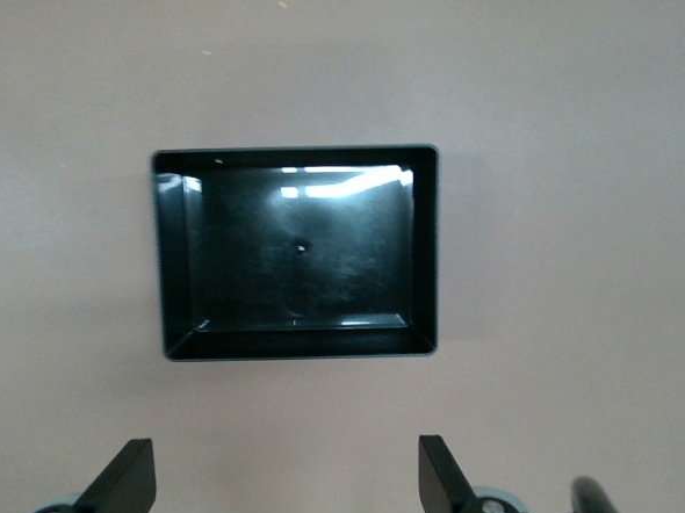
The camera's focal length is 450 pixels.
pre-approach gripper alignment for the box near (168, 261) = Left by 163 mm, up by 38 mm
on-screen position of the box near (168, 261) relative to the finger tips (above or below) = Above
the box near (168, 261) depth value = 540 mm
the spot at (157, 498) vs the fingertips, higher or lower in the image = Lower
